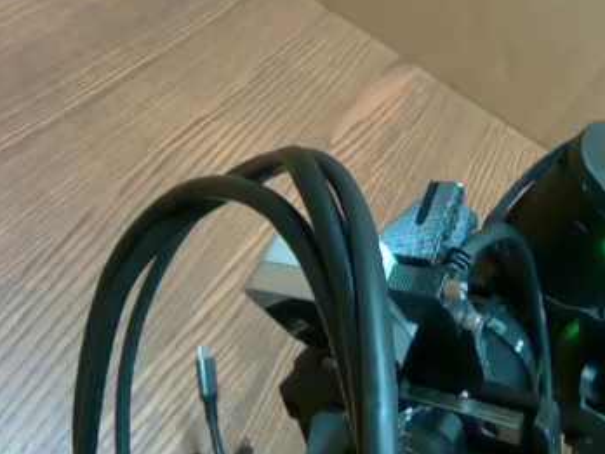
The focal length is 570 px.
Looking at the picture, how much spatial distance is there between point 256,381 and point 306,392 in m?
0.26

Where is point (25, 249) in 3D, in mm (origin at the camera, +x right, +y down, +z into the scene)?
(-210, 18, 467)

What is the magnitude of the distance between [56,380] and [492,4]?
65.1cm

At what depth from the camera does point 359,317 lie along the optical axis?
8.1 centimetres

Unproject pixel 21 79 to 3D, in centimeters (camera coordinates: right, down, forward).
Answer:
(-25.7, -13.7, 56.9)

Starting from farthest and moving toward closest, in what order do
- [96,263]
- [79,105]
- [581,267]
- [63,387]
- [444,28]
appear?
[444,28] > [79,105] > [96,263] > [63,387] > [581,267]

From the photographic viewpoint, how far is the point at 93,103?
1.899 feet

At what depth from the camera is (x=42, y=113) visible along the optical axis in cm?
55.3

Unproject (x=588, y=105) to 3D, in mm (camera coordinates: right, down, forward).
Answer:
(393, -169, 733)

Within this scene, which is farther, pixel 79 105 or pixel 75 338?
pixel 79 105

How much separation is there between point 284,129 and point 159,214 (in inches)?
20.47

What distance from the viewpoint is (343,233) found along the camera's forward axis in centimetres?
9.1

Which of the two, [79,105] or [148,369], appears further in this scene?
[79,105]

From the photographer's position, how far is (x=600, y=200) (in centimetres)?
18.4

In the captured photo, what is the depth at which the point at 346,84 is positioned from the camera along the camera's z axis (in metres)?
0.73

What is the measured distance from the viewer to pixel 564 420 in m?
0.23

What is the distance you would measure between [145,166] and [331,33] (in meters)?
0.37

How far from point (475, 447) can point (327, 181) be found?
12.6 centimetres

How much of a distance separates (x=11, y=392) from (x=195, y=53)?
41.8cm

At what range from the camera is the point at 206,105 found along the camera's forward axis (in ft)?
2.06

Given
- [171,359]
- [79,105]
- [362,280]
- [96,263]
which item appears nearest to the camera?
[362,280]

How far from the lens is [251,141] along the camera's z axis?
0.62 metres

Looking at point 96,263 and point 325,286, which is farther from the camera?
point 96,263
